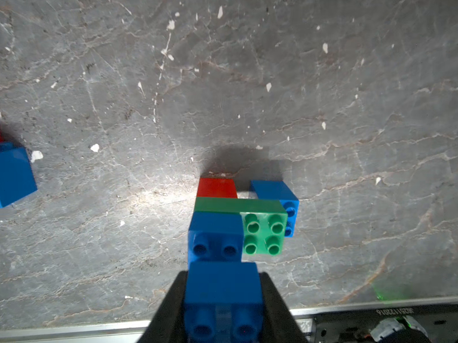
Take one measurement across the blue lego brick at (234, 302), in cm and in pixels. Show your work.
Physical span ≈ 2.9 cm
Endpoints: (184, 302), (263, 302)
Apparent span = 263 - 184 = 79 px
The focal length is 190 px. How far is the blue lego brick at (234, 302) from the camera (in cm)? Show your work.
Depth = focal length × physical span / apparent span = 190 × 2.9 / 79 = 7.0 cm
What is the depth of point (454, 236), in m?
0.214
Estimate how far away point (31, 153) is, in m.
0.169
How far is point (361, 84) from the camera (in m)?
0.163
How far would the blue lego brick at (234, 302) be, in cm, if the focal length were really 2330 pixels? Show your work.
Depth = focal length × physical span / apparent span = 2330 × 2.9 / 79 = 85.5 cm
